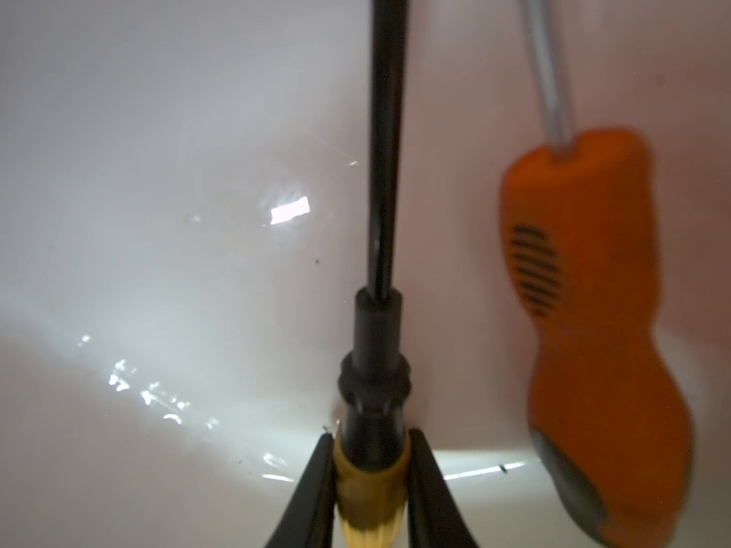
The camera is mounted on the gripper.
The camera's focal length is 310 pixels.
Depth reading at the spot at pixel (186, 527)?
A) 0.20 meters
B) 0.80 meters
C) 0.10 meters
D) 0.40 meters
C)

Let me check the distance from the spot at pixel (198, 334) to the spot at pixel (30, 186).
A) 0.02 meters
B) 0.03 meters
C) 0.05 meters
C)

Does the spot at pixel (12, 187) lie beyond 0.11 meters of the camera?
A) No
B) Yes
A)

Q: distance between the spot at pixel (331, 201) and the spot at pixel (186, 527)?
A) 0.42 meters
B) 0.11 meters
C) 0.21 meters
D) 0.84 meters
B)

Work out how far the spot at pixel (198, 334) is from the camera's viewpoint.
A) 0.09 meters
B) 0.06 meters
A)

